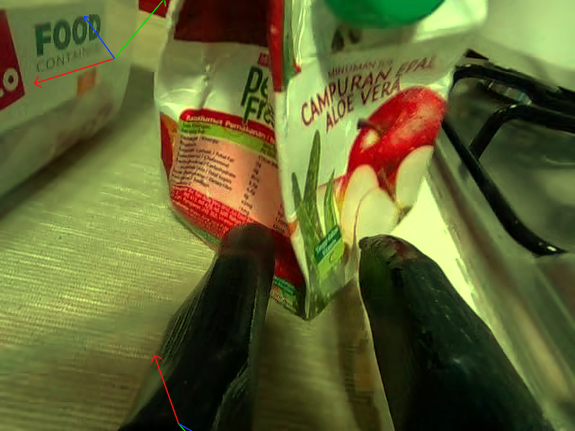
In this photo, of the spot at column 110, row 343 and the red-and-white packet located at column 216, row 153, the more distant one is the red-and-white packet located at column 216, row 153.
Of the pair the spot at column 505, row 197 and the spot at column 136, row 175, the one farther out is the spot at column 505, row 197.
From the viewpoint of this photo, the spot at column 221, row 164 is 112 mm away.
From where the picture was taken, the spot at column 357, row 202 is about 119 mm away.
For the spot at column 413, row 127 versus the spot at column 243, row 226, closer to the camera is the spot at column 243, row 226.
